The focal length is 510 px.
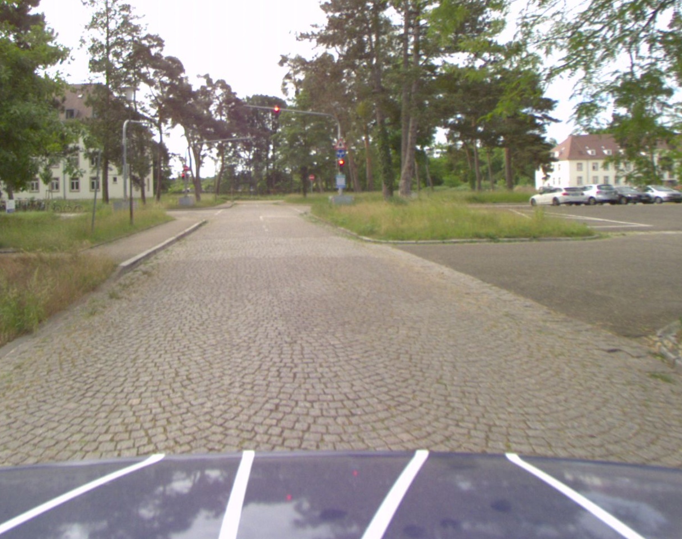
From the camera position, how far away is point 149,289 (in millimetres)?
8601

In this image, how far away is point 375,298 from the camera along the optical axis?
8259 mm

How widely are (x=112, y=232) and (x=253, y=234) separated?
5193 mm

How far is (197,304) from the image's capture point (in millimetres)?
7482

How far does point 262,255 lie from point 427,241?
17.1ft

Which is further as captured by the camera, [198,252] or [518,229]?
[518,229]

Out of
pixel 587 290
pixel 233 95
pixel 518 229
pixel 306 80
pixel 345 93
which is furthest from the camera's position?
pixel 233 95

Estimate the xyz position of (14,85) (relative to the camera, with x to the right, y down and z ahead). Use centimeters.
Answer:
(-549, -303, 746)

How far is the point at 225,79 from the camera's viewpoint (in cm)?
7275

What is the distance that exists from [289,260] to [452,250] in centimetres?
491

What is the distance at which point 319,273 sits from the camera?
10.4 m

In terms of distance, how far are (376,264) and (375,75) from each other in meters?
26.1

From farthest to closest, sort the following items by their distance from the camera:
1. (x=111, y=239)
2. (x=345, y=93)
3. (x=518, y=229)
1. (x=345, y=93)
2. (x=518, y=229)
3. (x=111, y=239)

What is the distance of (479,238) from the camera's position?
52.3 feet

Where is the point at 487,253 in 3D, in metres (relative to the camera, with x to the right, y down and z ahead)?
(3.49, -0.47, 13.83)

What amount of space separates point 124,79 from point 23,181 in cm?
4349

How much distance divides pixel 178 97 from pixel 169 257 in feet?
135

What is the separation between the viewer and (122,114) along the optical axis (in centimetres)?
4416

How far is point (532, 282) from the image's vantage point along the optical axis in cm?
985

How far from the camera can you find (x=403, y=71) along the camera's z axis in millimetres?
28511

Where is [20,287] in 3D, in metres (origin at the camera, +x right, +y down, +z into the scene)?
(-4.69, 0.31, 6.88)

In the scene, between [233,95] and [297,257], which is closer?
[297,257]

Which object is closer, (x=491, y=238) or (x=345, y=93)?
(x=491, y=238)
